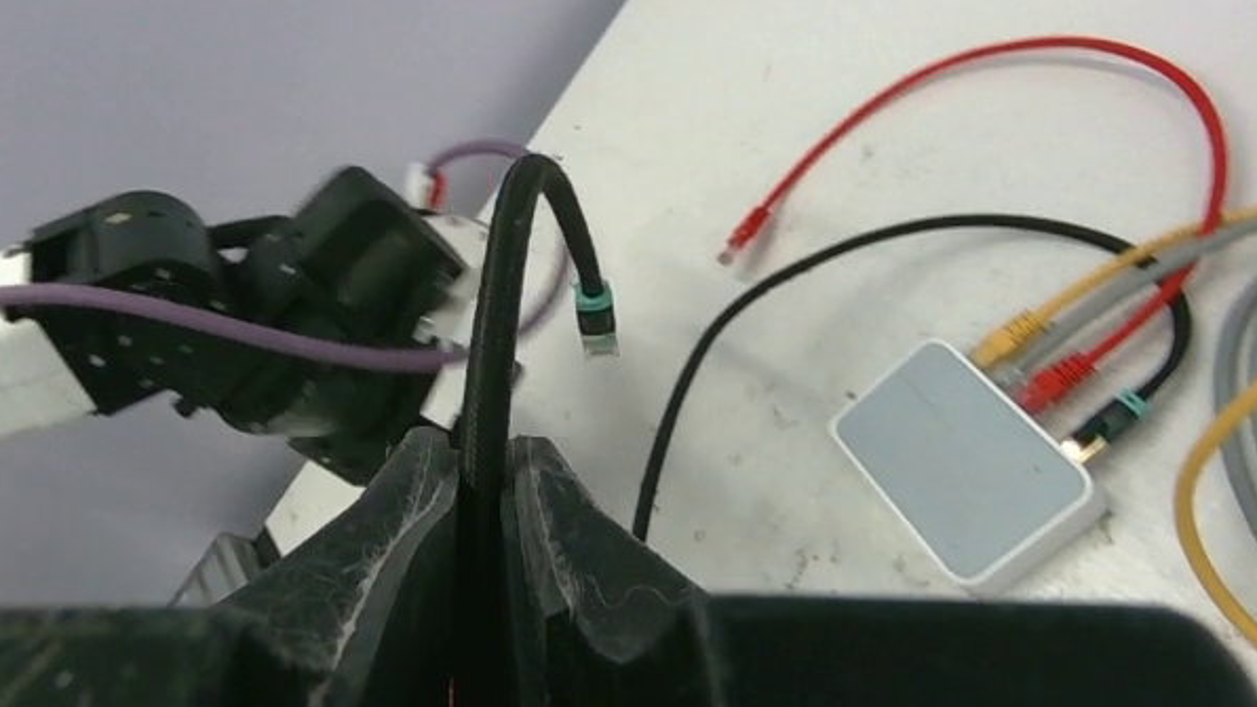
Teleop here, how wide is the switch at column 967, row 459 so I can set the jaws? Round it. Say it as you would aloud. Answer: Seven centimetres
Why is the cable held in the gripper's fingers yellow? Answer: It isn't yellow; it's black.
What is the real-world size of the switch at column 967, row 459 at its longest? Round it. Say it as you would aloud. Answer: Ten centimetres
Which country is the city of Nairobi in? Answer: Nairobi is in Kenya.
Depth reading at the switch at column 967, row 459? Round it. Say it as you would aloud. Answer: Forty centimetres
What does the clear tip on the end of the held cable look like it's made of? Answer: Clear plastic
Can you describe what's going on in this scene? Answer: A gripper is holding a black cable over a white work surface, with the cable's end bent downward. Nearby is a small box with several coloured cables at one side, and a red cable curves away across the surface. Another dark robotic arm or gripper is at the left, with a purple cable in front of it.
